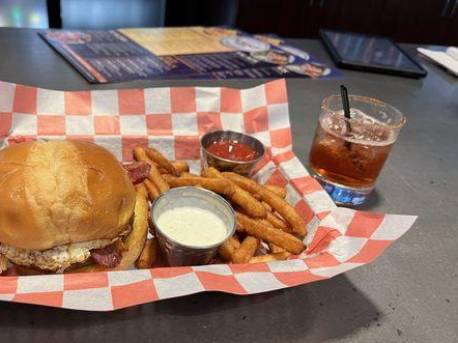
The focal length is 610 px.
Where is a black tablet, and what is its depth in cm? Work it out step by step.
Location: (369, 54)
Edges: (320, 37), (426, 72)
Apparent size = sqrt((426 - 320)^2 + (72 - 37)^2) = 112 px
Actual size ≈ 16.6 cm
Distance from the camera = focal length * actual size / apparent size = 610 * 16.6 / 112 = 90.4 cm
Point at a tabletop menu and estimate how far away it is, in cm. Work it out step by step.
Location: (180, 55)
Edges: (41, 36), (338, 72)
Apparent size = sqrt((338 - 41)^2 + (72 - 36)^2) = 299 px
Actual size ≈ 40.2 cm
Distance from the camera = focal length * actual size / apparent size = 610 * 40.2 / 299 = 82.0 cm
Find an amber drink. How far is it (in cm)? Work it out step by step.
Location: (352, 146)
Edges: (334, 200), (371, 98)
Apparent size = sqrt((371 - 334)^2 + (200 - 98)^2) = 109 px
Actual size ≈ 9.3 cm
Distance from the camera = focal length * actual size / apparent size = 610 * 9.3 / 109 = 52.0 cm
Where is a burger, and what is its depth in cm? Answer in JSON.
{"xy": [58, 209], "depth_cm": 40.9}
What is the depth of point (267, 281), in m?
0.41
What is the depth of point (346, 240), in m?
0.45
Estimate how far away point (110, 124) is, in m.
0.57
